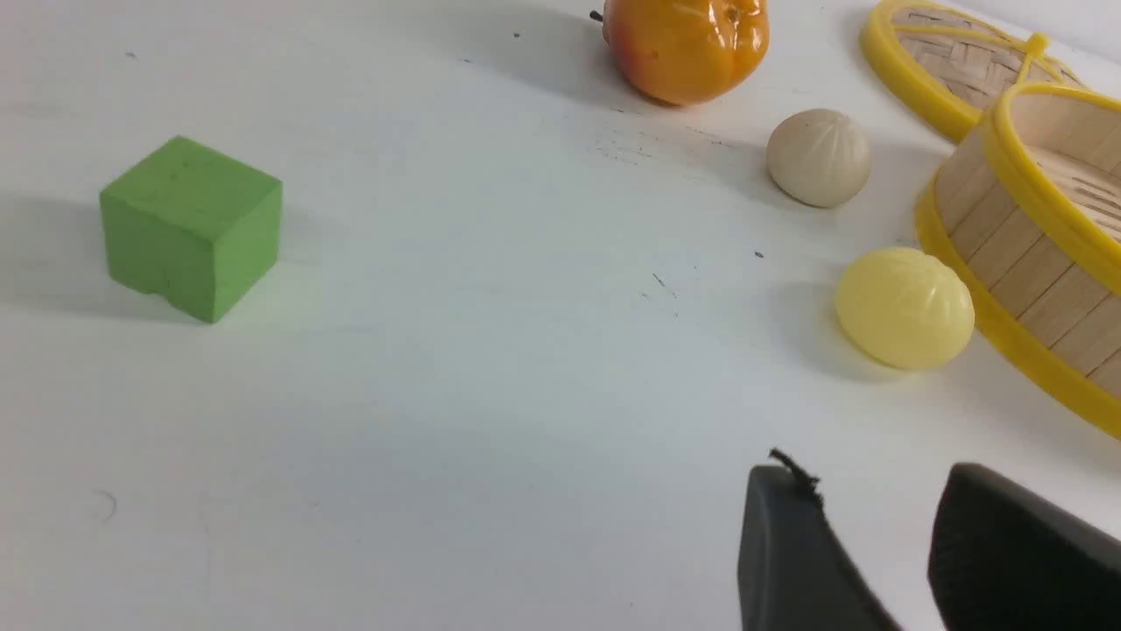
Explaining to a person looking back at the camera: is the green cube near [193, 226] on their left or right relative to the pale yellow bun near [904, 307]? Format: JSON
Answer:
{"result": "right"}
To shift a digital zoom from framing the green cube near [193, 226] to framing the off-white pleated bun near [820, 159], which horizontal direction must the view pan in the image, right or left? Format: JSON
Answer:
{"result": "right"}
Cutting the print down the middle and keeping only the left piece, would you still have most of the pale yellow bun near [904, 307]? Format: JSON
Answer:
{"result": "no"}
